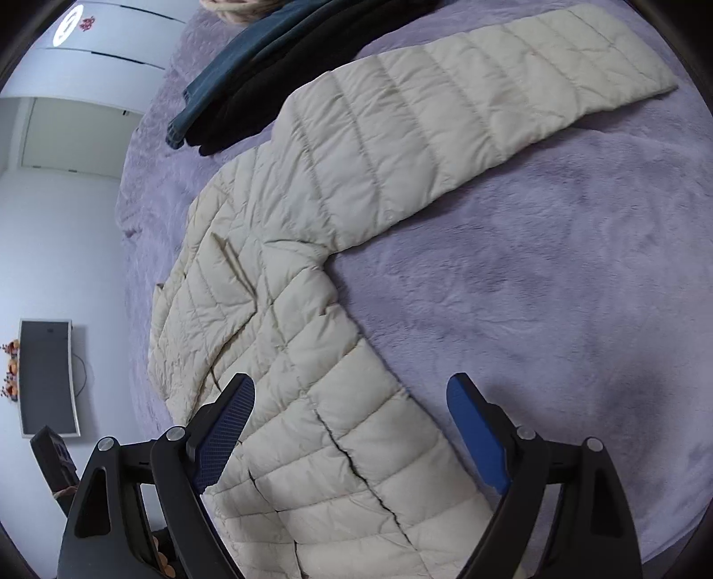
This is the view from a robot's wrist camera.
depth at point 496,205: 14 centimeters
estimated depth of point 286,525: 20 centimeters
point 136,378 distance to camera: 68 centimeters
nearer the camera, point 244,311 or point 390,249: point 390,249
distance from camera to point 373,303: 18 centimeters
